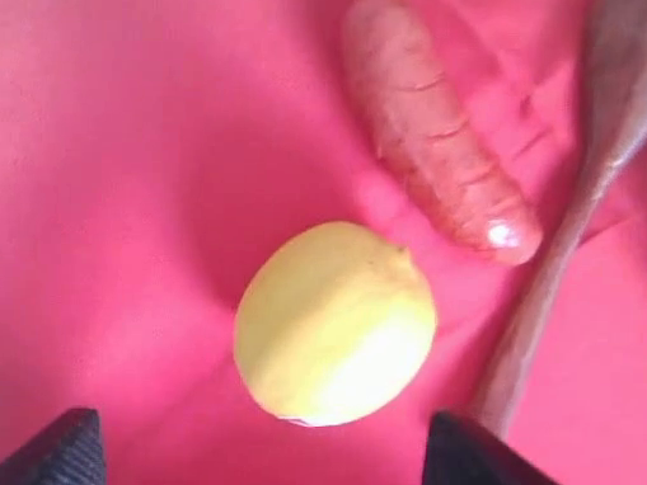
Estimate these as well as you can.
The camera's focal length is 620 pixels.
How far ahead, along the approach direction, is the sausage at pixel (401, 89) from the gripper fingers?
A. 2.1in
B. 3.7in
B
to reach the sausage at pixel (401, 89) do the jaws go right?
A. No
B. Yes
B
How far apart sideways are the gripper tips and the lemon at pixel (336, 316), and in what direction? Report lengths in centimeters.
right by 2.0cm
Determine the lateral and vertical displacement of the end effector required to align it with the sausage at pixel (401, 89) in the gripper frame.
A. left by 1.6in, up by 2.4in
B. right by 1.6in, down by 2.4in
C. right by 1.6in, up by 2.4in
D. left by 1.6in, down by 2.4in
C
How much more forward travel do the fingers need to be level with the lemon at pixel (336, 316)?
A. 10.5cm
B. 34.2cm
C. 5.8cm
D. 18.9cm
C
